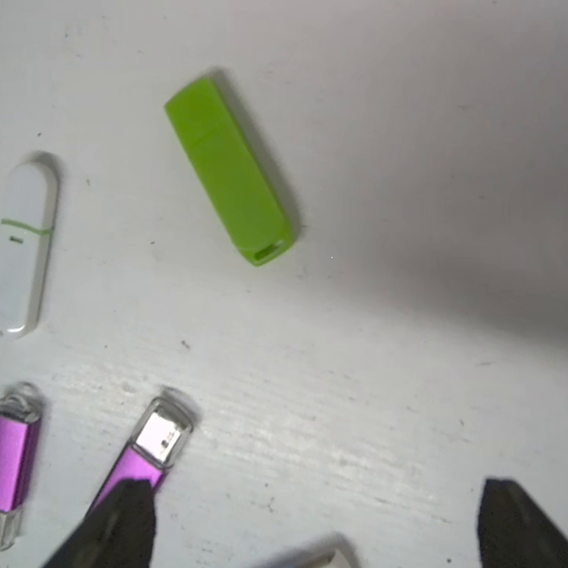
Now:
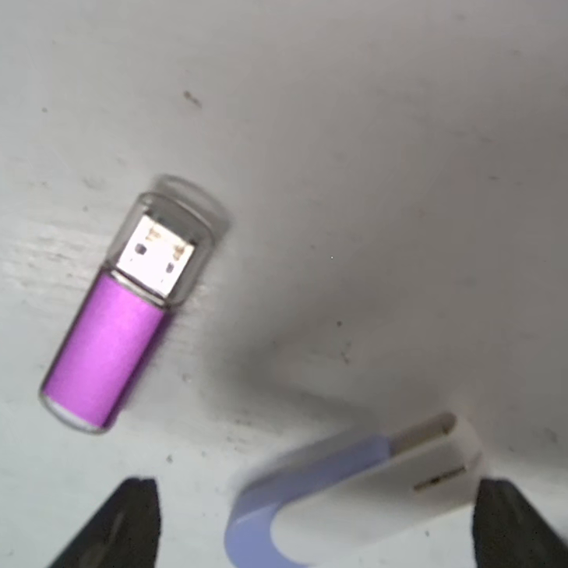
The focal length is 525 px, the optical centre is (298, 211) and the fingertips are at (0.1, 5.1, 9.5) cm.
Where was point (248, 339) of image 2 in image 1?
[211, 493]
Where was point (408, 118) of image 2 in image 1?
[303, 362]
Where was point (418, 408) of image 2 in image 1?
[314, 545]
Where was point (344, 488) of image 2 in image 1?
out of view
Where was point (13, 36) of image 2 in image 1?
[94, 307]
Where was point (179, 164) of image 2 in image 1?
[176, 380]
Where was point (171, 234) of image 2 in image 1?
[168, 423]
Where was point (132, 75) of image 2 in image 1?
[154, 331]
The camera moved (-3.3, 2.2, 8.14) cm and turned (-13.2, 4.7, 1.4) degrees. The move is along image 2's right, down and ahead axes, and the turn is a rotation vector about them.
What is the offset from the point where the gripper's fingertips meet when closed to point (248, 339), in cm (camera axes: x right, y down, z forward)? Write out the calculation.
Match in image 1: (211, 493)
Lens distortion: small
Corrected for the turn = (211, 493) rotated by (13.2, -4.7, -1.4) degrees = (181, 357)
Shift in x = 181 - 248 = -67 px
Pixels from centre = 181 - 298 = -117 px
Depth = (focal length * move right - pixels from centre * move ahead) / shift = (525 * (-3.3) - (-117) * 8.14) / (-67) = (-1732.5 - (-952.38)) / (-67) = -780.12 / (-67) = 11.6 cm
Right of the camera ~ -1.1 cm
Down from the camera ~ 2.6 cm
From the fingertips = (right, down, depth) - fingertips = (-1.1, 2.6, 11.6) - (0.1, 5.1, 9.5) = (-1.2, -2.5, 2.1) cm
Between the fingers? no
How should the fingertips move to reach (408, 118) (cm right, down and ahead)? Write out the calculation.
Match in image 1: (303, 362)
Lens distortion: small
Corrected for the turn = (303, 362) rotated by (13.2, -4.7, -1.4) degrees = (262, 238)
Shift in x = 262 - 408 = -146 px
Pixels from centre = 262 - 298 = -36 px
Depth = (focal length * move right - pixels from centre * move ahead) / shift = (525 * (-3.3) - (-36) * 8.14) / (-146) = (-1732.5 - (-293.04)) / (-146) = -1439.46 / (-146) = 9.9 cm
Right of the camera ~ 2.1 cm
Down from the camera ~ -1.6 cm
From the fingertips = (right, down, depth) - fingertips = (2.1, -1.6, 9.9) - (0.1, 5.1, 9.5) = (2.0, -6.7, 0.4) cm
Between the fingers? no
